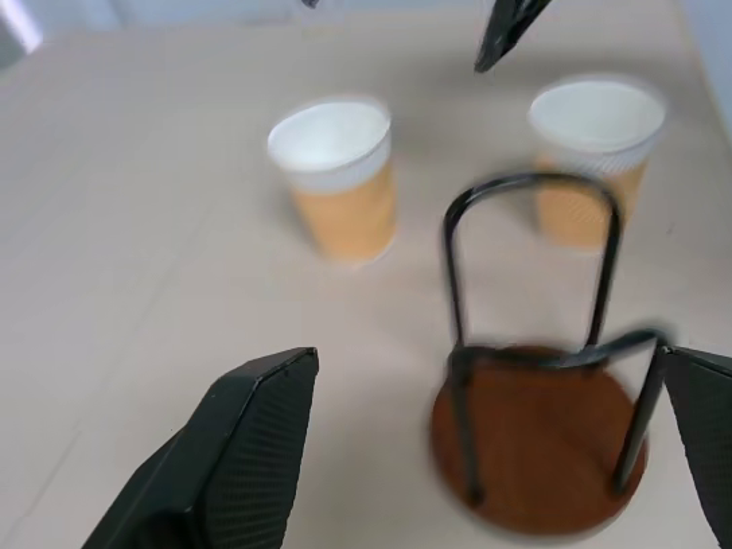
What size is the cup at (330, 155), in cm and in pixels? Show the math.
Real size ~ 9.7 cm
Edge pixels: (327, 100), (336, 258)
Apparent size = sqrt((336 - 327)**2 + (258 - 100)**2) = 158 px
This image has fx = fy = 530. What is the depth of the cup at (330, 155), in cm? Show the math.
Distance from the camera = focal length * real size / apparent size = 530 * 9.7 / 158 = 32.5 cm
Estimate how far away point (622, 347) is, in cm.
14.5
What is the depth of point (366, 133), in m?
0.32
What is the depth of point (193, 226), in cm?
39.8
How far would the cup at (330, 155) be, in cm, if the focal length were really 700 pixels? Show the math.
Distance from the camera = focal length * real size / apparent size = 700 * 9.7 / 158 = 43.0 cm
